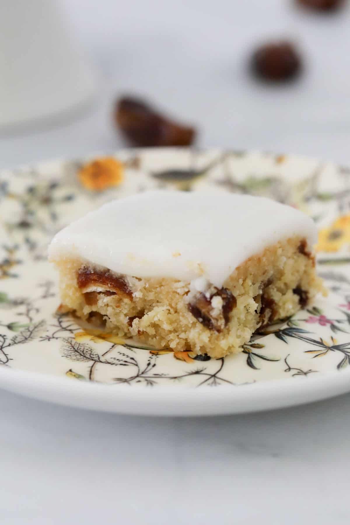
In reality, the chopped date piece at pixel <150, 125> is 15mm wide.
From the camera's viewpoint, the closer of the cake base and the chopped date piece at pixel <150, 125> is the cake base.
Along its longest axis, the cake base measures 60mm.
The longest side of the white icing topping is approximately 62mm.
